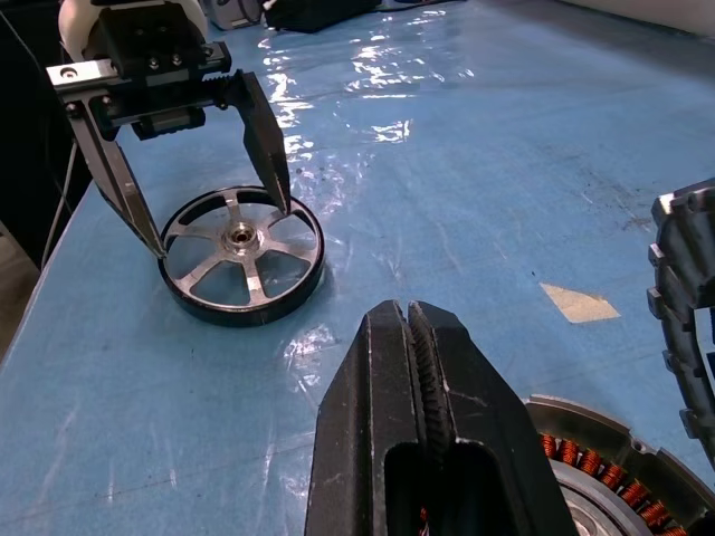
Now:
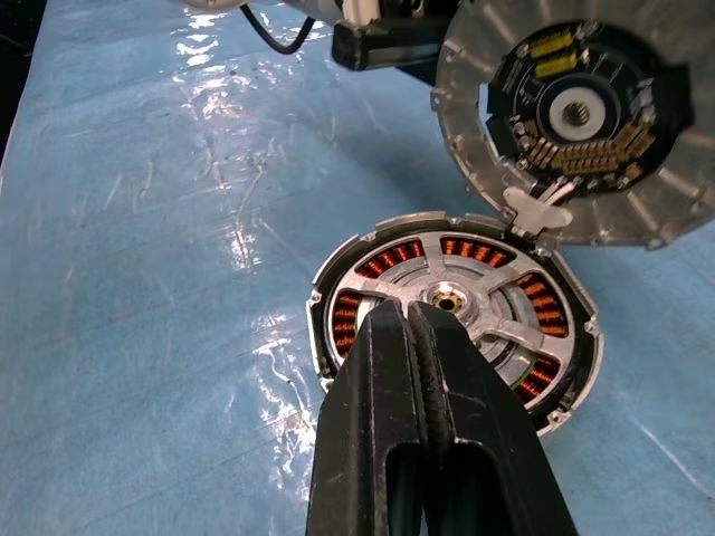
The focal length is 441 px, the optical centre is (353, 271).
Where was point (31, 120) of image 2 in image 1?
[96, 200]
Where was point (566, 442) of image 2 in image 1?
out of view
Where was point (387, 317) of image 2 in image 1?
on the gripper
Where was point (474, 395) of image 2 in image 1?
on the gripper
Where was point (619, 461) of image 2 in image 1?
out of view
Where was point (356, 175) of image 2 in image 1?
hidden
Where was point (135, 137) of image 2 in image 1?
hidden
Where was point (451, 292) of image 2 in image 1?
out of view
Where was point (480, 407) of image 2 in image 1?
on the gripper
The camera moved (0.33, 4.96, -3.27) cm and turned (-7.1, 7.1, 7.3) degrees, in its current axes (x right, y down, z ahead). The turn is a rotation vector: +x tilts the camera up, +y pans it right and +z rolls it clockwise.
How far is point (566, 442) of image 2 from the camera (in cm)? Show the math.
In image 1: out of view, so can't triangulate
Depth by eye ≈ 14.6 cm
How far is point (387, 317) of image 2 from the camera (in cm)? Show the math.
In image 1: it moves with the camera, so can't triangulate
Depth by eye ≈ 8.5 cm
